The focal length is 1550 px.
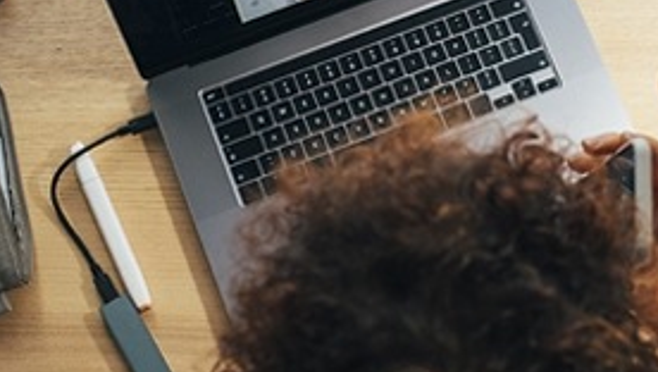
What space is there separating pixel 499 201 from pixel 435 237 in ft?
0.17

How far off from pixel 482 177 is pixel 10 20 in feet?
1.88

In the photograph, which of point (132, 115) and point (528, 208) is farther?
point (132, 115)

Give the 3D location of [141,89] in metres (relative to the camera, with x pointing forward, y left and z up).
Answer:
(1.31, 0.15, 0.08)

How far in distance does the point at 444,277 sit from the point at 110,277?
0.47 metres

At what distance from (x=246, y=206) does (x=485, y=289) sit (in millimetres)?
421

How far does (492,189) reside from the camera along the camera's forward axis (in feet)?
2.96

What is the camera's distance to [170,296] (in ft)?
4.12

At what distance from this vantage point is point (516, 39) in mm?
1256

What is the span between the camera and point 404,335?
85 centimetres

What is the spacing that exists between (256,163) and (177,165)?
6cm

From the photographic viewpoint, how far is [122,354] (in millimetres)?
1239

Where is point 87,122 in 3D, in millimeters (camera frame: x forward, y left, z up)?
(1306, 199, 53)

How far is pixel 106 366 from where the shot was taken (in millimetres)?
1242

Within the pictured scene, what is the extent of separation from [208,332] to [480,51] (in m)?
0.31

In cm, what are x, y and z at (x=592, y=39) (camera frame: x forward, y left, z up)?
(125, -22, 12)

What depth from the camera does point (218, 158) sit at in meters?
1.26

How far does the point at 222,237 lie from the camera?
125 centimetres

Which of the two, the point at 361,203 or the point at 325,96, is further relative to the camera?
the point at 325,96

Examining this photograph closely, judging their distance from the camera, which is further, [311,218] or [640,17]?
[640,17]

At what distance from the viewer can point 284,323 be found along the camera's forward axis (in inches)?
35.5
